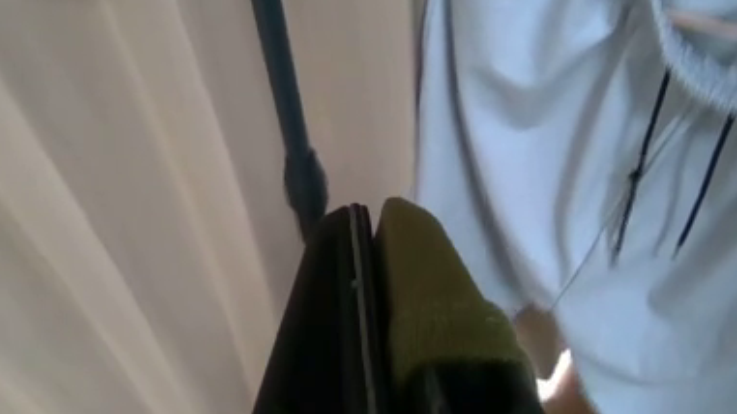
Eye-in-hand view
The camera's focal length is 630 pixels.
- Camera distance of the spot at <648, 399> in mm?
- It's 683 mm away.
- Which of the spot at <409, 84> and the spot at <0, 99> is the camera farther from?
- The spot at <409, 84> is farther.
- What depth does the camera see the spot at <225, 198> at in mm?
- Maybe 687 mm.
